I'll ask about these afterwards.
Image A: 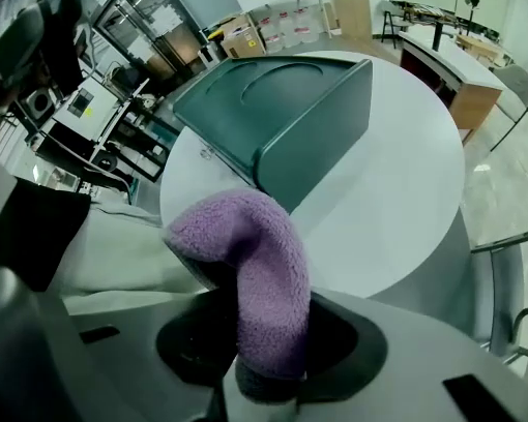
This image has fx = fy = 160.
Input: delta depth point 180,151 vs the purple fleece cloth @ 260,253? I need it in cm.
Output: 21.3
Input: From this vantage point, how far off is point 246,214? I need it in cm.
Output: 7.4
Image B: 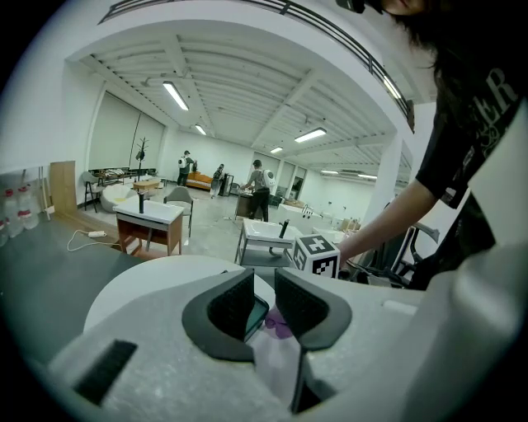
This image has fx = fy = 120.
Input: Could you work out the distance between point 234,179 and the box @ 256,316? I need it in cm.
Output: 481.3
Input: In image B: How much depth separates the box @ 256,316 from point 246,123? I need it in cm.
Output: 324.8
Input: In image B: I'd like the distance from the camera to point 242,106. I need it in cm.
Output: 249.9
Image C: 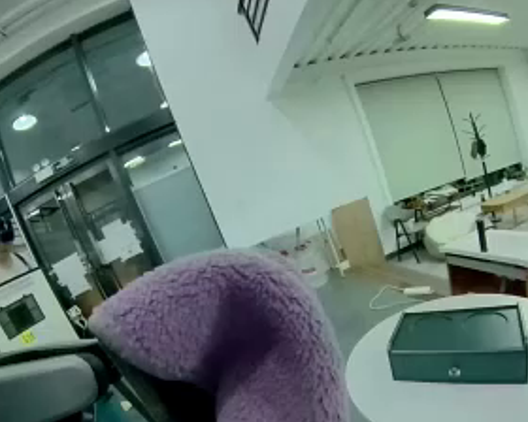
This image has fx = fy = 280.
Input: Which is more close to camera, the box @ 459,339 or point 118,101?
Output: box @ 459,339
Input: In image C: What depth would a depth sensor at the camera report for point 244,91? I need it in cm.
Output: 369.1
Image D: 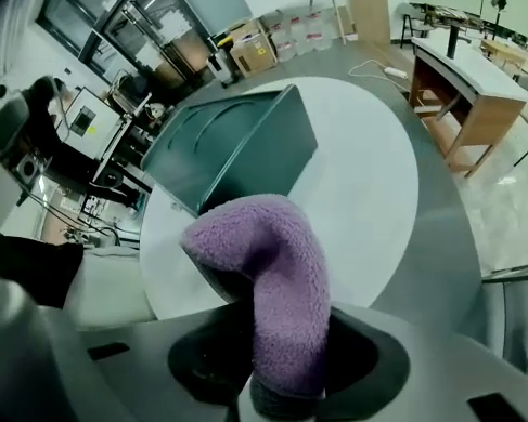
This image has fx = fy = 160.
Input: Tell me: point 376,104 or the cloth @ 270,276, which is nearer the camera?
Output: cloth @ 270,276
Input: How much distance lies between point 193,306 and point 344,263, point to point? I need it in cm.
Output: 18.2
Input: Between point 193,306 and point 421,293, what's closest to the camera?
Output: point 193,306
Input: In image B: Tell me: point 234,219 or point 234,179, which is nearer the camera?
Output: point 234,219
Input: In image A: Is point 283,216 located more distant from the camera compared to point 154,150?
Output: No
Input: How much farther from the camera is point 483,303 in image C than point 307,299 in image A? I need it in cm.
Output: 48.8
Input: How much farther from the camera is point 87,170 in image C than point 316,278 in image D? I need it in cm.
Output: 355.0
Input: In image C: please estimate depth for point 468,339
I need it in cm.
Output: 38.1
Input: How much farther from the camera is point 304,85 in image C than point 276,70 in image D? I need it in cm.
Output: 197.7
